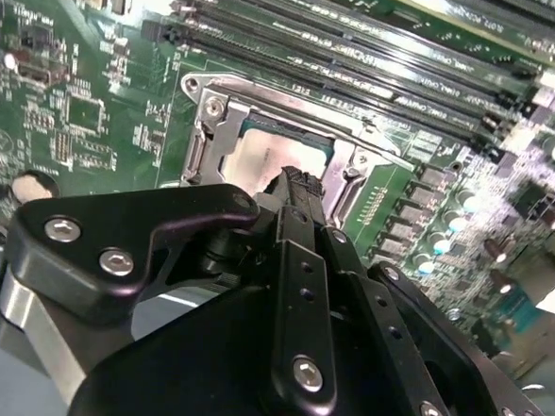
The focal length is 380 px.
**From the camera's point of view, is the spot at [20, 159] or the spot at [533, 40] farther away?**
the spot at [20, 159]

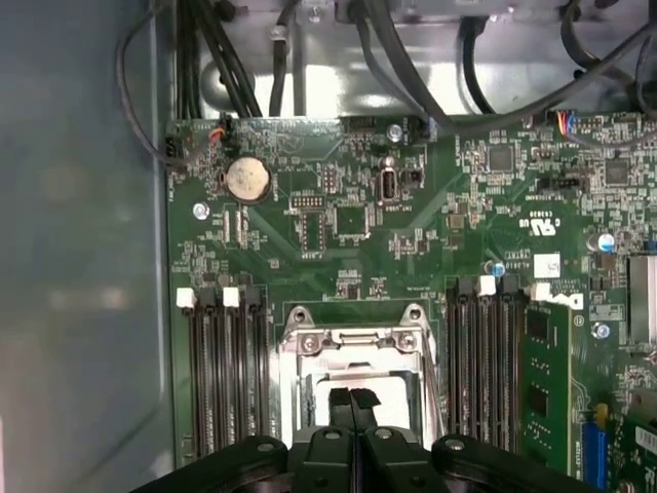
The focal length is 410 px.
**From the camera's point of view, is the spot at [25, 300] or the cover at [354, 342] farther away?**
the cover at [354, 342]

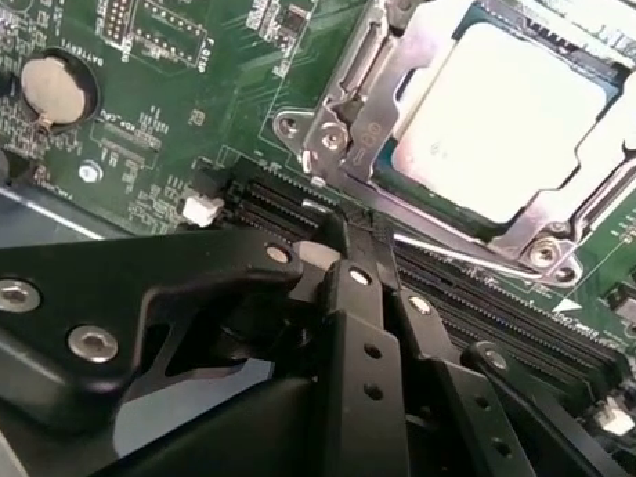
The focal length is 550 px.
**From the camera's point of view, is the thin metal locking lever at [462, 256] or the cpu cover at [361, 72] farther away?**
the thin metal locking lever

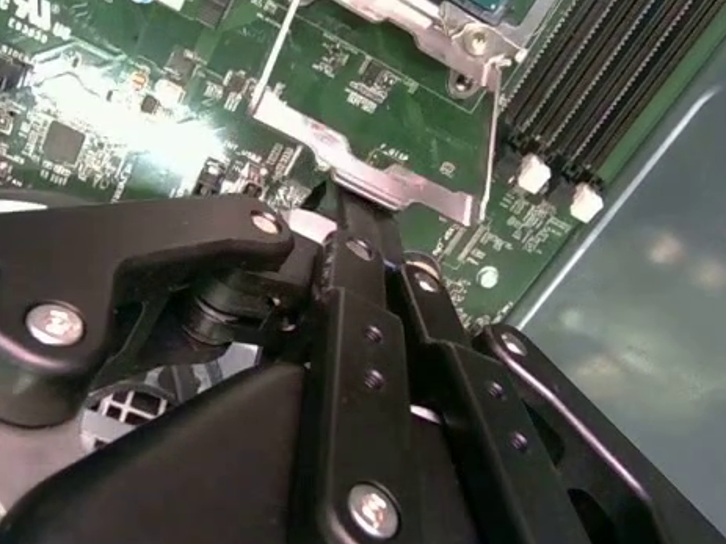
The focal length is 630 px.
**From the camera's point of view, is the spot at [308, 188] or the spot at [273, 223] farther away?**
the spot at [308, 188]

